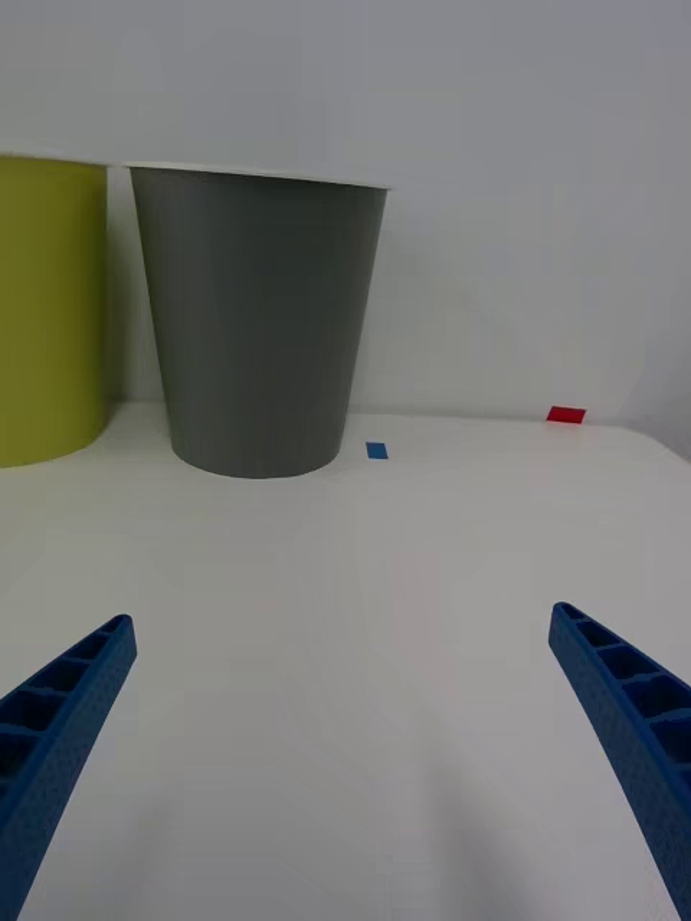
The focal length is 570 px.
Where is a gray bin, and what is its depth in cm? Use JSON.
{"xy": [258, 314], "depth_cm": 40.2}
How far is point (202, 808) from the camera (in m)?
0.217
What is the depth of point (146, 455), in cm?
49.1
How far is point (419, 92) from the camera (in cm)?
50.4
